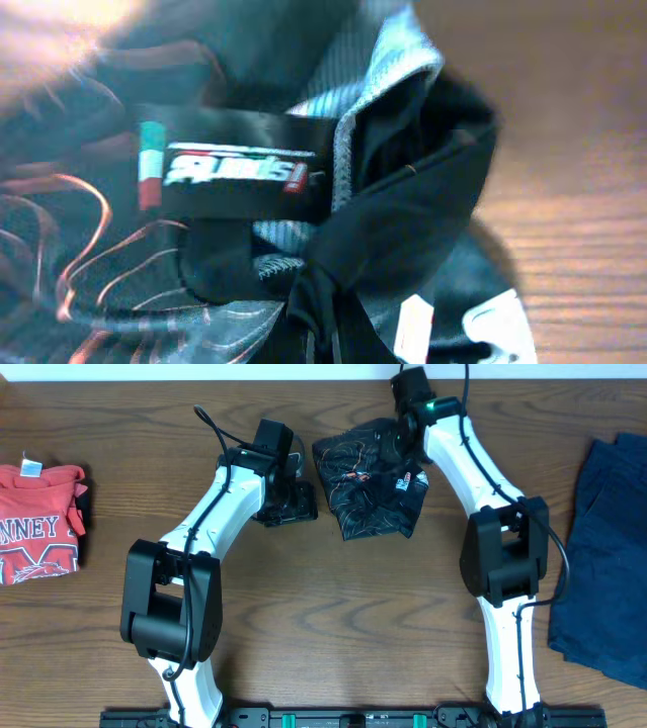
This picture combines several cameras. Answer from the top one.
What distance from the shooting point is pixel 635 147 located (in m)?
0.125

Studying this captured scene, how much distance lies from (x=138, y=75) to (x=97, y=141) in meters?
0.040

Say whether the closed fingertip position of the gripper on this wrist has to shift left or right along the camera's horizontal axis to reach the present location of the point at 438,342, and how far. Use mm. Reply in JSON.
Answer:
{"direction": "right", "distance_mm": 50}

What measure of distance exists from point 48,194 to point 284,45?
141mm

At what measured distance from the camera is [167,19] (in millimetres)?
146

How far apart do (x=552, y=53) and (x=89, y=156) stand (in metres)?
0.211

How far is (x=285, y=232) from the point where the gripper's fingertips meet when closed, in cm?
4.8

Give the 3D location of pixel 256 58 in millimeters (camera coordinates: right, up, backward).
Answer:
(-28, 53, -142)

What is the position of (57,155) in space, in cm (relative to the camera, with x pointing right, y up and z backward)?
(-13.4, 1.3, -16.5)

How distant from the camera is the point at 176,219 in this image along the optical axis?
5.74 inches

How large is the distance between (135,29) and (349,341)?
0.525 feet

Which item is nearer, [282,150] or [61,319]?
[282,150]

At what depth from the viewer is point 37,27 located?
0.506ft

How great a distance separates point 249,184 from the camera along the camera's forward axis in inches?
5.38

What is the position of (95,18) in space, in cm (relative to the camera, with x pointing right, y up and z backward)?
(-10.4, 7.5, -14.9)

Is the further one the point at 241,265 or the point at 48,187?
the point at 48,187

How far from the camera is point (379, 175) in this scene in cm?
13.0

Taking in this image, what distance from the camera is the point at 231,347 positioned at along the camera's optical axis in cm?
15.5

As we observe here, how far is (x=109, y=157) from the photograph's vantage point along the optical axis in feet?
0.524

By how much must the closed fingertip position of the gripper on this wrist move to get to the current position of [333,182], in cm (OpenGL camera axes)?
(0.6, 3.4, -4.0)

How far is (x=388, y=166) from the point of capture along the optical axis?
12.9cm

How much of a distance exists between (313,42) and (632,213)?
0.477 feet

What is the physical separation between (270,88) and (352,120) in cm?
4.0

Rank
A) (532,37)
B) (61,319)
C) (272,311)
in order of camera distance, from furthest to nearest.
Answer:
1. (61,319)
2. (272,311)
3. (532,37)

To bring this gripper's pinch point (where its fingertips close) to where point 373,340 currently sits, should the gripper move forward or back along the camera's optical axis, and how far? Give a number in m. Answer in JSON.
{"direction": "back", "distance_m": 0.033}

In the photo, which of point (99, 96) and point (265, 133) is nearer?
point (265, 133)

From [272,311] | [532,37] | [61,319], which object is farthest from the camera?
[61,319]
